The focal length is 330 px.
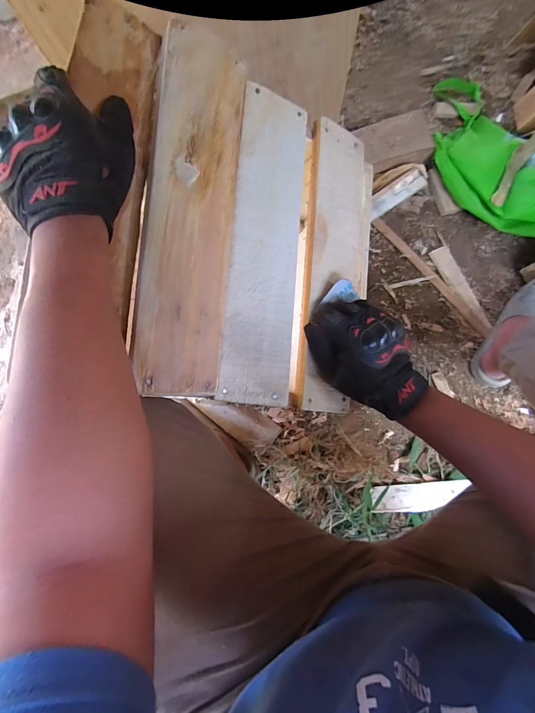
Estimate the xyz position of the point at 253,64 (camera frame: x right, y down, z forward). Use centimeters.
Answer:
(-2.3, -46.9, 53.7)

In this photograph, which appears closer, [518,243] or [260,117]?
[260,117]

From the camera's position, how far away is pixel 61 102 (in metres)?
0.261

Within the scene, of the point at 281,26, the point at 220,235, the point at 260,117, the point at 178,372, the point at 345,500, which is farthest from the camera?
the point at 345,500

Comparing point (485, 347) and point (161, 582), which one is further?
point (485, 347)

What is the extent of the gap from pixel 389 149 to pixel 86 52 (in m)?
0.772

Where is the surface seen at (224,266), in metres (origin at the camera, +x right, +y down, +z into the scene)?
(-0.046, -0.097, 0.354)

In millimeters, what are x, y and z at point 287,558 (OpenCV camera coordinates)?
(22, 216, 350)

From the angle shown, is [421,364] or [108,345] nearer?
[108,345]

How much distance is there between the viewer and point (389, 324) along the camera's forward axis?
0.380 meters

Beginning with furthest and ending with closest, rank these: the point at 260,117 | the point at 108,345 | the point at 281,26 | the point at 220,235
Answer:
the point at 281,26 > the point at 260,117 > the point at 220,235 > the point at 108,345

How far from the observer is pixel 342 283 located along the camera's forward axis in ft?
1.383

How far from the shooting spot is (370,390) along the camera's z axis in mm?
377

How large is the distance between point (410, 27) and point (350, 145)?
0.900m

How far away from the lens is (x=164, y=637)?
0.894 feet

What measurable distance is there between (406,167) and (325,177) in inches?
20.60

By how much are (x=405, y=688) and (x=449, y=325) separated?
75.9cm

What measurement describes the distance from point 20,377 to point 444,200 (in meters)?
0.985

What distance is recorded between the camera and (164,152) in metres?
0.327

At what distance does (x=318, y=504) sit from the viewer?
0.727 meters

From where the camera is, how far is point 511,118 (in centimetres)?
90.7

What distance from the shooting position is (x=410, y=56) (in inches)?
38.31

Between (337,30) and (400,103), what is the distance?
530 mm
